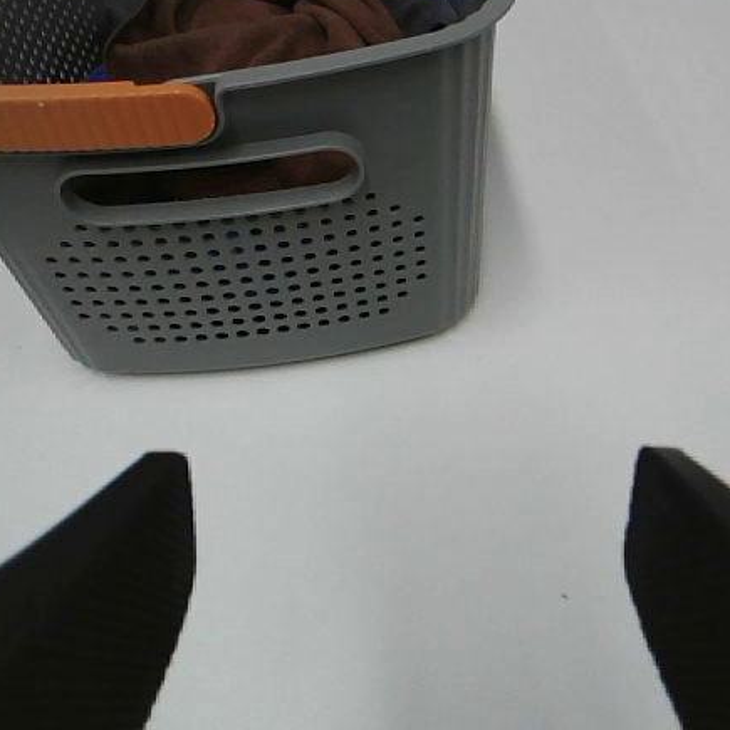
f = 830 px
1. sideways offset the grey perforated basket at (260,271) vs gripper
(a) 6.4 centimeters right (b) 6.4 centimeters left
b
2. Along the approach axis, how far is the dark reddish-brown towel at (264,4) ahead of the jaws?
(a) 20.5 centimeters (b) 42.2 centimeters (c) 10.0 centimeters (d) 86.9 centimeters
b
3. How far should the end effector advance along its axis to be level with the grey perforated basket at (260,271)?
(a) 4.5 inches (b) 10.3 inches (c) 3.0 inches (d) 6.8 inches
b
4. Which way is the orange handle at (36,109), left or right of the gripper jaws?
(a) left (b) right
a
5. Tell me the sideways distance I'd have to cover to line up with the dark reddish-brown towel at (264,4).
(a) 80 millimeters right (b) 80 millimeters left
b
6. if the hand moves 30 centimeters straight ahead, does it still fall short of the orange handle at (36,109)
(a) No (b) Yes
a
